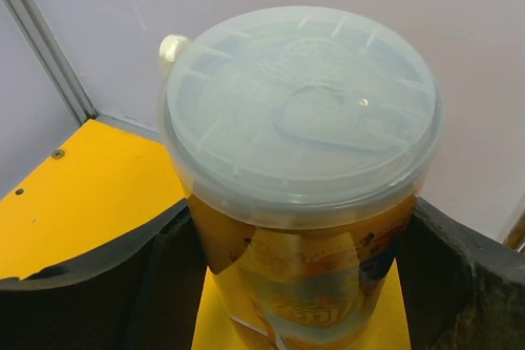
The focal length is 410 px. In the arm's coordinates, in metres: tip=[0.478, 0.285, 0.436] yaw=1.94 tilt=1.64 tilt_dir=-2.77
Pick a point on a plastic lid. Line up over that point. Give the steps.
Plastic lid: at (305, 107)
Going straight down, the gripper lands at: (303, 195)
Error right in the image ~ 0.003 m
Error up in the image ~ -0.024 m, after correcting for the viewing angle (in raw pixels, the point is above the landing spot)
Image right, in the arm's axes = (cos(yaw), sin(yaw)) = (cos(1.94), sin(1.94)) = (-0.361, 0.933)
Image up, in the arm's axes = (-sin(yaw), cos(yaw)) = (-0.933, -0.361)
Move = error right * image right + error up * image up = 0.003 * (-0.361, 0.933) + (-0.024) * (-0.933, -0.361) = (0.021, 0.011) m
Goal = tip + move = (0.478, 0.285) + (0.021, 0.011) = (0.499, 0.296) m
Length of the move = sqrt(0.021**2 + 0.011**2) = 0.024 m
Lined up already (within 0.02 m)? 0.024 >= 0.02, so no
